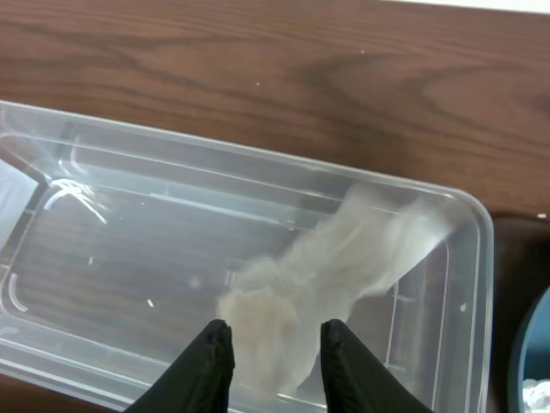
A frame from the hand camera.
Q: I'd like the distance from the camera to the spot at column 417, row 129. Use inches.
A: 12.2
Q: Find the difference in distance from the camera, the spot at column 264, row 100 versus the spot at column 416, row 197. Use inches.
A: 5.4
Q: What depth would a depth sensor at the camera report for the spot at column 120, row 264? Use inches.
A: 11.0
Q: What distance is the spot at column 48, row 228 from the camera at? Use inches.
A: 11.4
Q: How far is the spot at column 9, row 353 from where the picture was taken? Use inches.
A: 10.3
